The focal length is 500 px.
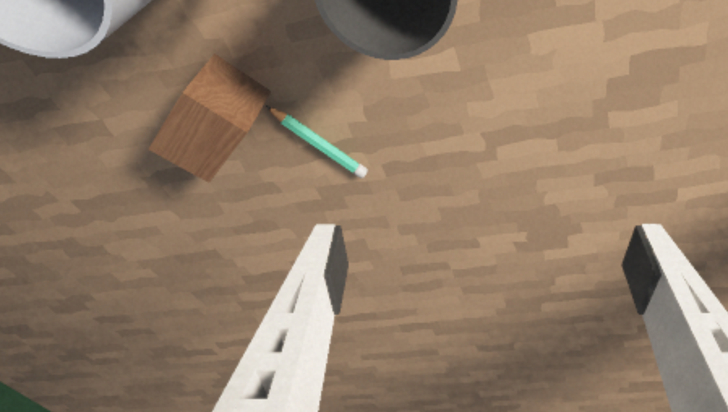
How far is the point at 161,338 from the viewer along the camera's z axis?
2.208ft

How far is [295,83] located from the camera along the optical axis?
0.375m

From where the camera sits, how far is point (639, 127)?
343mm

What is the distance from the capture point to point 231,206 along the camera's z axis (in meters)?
0.481

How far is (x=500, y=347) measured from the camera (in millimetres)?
578

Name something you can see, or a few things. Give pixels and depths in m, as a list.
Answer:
- pencil (318,141): 0.399 m
- block (209,119): 0.345 m

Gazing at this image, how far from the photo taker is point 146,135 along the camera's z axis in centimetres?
43.7

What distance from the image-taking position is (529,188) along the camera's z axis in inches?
15.88
